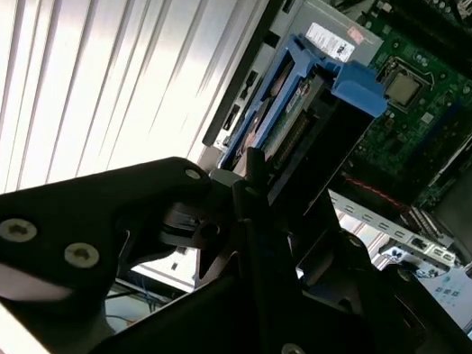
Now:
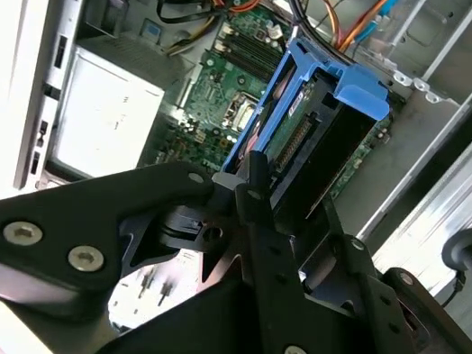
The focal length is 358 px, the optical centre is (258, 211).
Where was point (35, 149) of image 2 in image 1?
[236, 102]
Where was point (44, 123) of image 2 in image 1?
[253, 73]
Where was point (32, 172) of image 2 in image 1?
[225, 127]
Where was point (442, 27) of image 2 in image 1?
out of view
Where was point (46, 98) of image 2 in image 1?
[263, 45]
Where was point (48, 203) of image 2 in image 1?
on the gripper
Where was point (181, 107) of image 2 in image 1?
hidden
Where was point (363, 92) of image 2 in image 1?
moved
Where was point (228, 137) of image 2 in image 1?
hidden
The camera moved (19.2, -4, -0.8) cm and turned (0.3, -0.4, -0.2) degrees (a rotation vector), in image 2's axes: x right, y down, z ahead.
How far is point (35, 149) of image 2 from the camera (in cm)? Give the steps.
Same point in image 1: (236, 102)
Lens distortion: small
With the camera's turn undone = (236, 102) rotated by (-0.3, 0.4, 0.2) degrees = (239, 104)
Parallax in x = 239 - 35 = 204 px
Pixels from centre = 239 - 258 = -19 px
Depth = (focal length * move right - pixels from centre * move ahead) / parallax = (358 * 19.2 - (-19) * (-0.8)) / 204 = (6873.6 - 15.2) / 204 = 6858.4 / 204 = 33.6 cm
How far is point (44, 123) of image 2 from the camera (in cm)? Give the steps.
Same point in image 1: (253, 73)
Lens distortion: small
With the camera's turn undone = (253, 73) rotated by (-0.3, 0.4, 0.2) degrees = (256, 75)
Parallax in x = 256 - 44 = 212 px
Pixels from centre = 256 - 258 = -2 px
Depth = (focal length * move right - pixels from centre * move ahead) / parallax = (358 * 19.2 - (-2) * (-0.8)) / 212 = (6873.6 - 1.6) / 212 = 6872 / 212 = 32.4 cm
